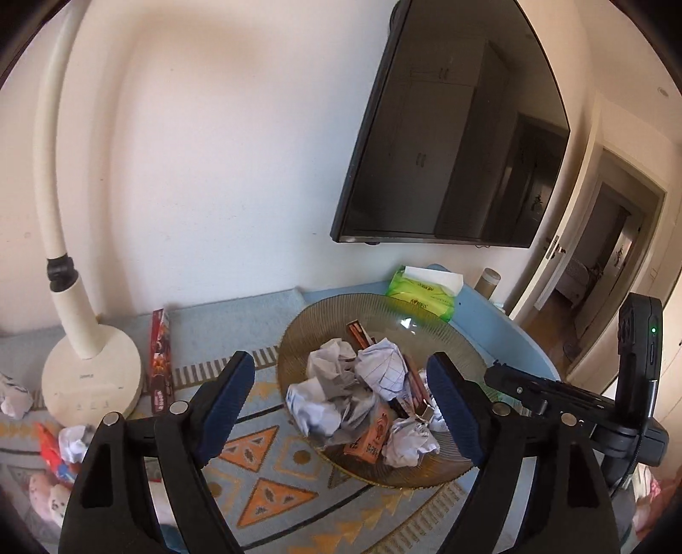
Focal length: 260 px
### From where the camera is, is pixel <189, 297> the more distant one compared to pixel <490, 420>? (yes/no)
Yes.

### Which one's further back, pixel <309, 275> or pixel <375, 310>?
Pixel <309, 275> sits farther back.

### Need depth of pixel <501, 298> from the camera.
It's roughly 137.7 centimeters from the lens.

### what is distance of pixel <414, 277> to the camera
Around 44.5 centimeters.

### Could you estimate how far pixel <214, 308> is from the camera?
35.5 centimeters, roughly.

